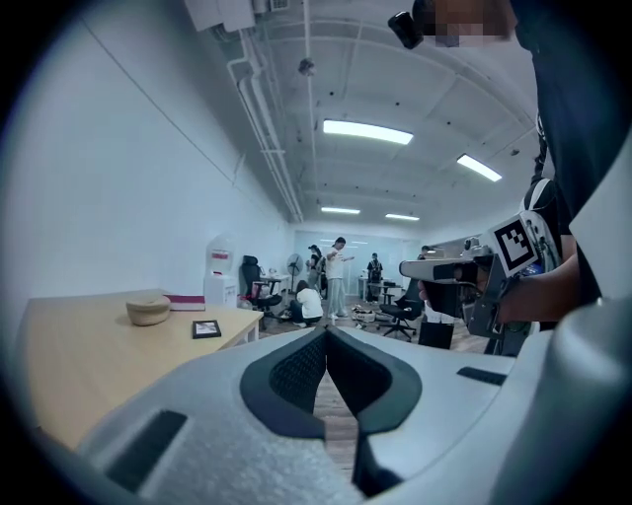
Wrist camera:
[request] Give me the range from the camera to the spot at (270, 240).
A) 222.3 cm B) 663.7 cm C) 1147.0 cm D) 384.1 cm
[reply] D)
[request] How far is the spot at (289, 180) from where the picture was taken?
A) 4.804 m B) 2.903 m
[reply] B)
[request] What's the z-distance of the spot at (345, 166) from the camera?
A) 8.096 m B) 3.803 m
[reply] B)
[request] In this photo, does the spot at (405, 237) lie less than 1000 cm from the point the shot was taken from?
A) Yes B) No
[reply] A)
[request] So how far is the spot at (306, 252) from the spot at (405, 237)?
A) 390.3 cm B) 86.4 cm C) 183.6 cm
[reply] A)
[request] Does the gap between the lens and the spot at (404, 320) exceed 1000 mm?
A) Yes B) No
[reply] A)
